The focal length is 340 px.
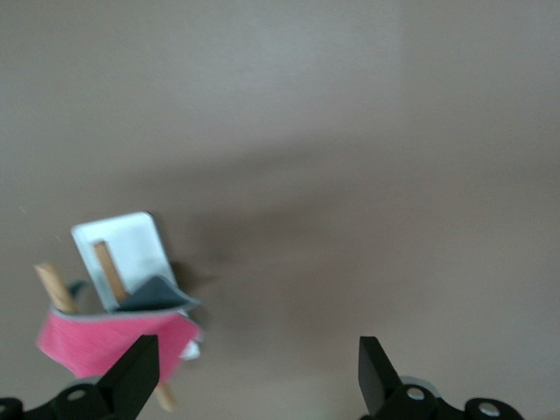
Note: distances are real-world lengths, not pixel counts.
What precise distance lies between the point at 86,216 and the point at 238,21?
31.7 cm

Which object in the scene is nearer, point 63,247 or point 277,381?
point 63,247

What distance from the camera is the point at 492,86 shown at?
44.0 centimetres

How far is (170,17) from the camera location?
38.8 centimetres

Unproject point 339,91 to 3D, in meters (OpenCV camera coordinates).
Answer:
(0.072, -0.155, 0.428)

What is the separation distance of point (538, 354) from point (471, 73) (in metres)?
0.500

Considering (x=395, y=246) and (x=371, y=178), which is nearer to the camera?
(x=371, y=178)

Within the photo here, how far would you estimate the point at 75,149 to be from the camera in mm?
424

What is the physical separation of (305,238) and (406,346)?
0.264 meters

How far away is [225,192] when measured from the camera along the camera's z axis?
45.7cm

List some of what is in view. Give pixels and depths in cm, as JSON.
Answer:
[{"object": "towel", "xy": [106, 343], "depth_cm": 35.6}]

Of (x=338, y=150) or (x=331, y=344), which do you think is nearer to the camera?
(x=338, y=150)

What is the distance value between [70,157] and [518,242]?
0.649 meters

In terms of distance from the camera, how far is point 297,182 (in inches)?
18.12

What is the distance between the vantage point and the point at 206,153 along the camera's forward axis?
43.9 centimetres

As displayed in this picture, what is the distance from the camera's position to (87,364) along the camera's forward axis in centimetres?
36.1

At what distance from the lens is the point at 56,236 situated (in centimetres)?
45.7

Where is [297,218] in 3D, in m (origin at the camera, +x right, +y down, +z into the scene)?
(0.020, 0.006, 0.476)
